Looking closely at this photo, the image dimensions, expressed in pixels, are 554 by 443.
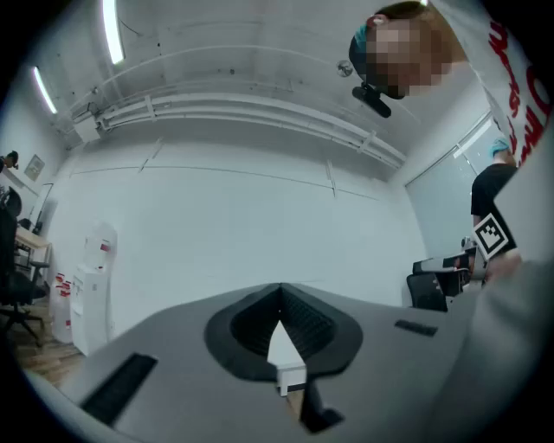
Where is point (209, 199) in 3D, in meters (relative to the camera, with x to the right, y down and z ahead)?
(-0.596, -0.189, 1.062)

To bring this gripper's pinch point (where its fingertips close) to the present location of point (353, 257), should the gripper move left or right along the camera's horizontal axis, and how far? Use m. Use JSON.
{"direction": "right", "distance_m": 0.757}

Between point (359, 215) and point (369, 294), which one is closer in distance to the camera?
point (369, 294)

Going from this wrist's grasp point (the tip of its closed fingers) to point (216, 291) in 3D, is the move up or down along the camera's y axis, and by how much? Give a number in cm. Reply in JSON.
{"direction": "down", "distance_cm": 45.6}

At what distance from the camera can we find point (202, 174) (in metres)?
1.134

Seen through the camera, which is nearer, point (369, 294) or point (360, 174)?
point (369, 294)

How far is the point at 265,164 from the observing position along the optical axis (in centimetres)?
134.2

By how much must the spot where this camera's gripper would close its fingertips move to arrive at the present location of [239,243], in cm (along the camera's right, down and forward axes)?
(-30.3, 12.5, 88.2)

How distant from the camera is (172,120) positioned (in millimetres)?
1340

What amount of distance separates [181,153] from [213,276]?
134.4 centimetres

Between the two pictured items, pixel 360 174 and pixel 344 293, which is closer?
pixel 344 293

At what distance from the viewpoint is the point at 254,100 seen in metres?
0.999

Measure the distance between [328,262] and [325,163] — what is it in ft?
4.161

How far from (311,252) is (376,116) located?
2.216 meters

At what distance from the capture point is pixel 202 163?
3.857 feet

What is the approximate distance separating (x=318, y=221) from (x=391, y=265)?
1142 millimetres

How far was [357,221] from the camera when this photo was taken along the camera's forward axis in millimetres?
1349

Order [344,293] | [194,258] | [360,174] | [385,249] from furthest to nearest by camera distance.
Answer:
[360,174] > [385,249] > [344,293] > [194,258]

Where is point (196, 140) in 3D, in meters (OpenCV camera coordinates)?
(-0.972, -0.968, 1.275)

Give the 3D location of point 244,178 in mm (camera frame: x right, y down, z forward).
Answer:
(-316, -412, 1217)

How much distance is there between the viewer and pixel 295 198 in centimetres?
126.0

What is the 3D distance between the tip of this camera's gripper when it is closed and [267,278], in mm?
923

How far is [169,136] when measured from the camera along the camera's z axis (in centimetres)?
122.2

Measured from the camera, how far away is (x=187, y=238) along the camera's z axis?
2.979 ft

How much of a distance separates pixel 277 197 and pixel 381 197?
162.3 cm

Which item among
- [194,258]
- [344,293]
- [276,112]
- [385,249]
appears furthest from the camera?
[385,249]

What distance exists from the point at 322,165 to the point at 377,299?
5.595ft
